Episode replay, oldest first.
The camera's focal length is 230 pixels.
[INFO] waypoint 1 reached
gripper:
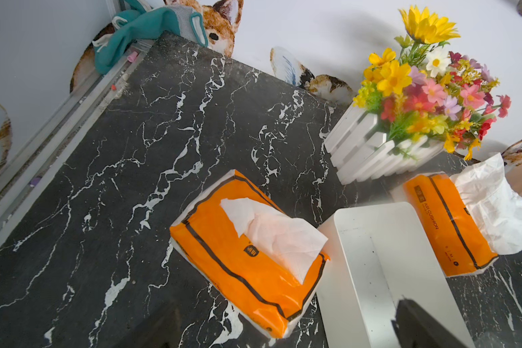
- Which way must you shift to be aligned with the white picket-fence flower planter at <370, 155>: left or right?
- Right.
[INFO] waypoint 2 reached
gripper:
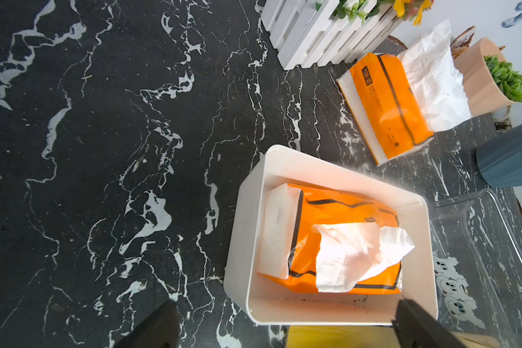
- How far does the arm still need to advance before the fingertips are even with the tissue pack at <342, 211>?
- About 13.2 cm.
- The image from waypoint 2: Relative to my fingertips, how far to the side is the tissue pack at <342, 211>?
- 5.3 cm to the right.
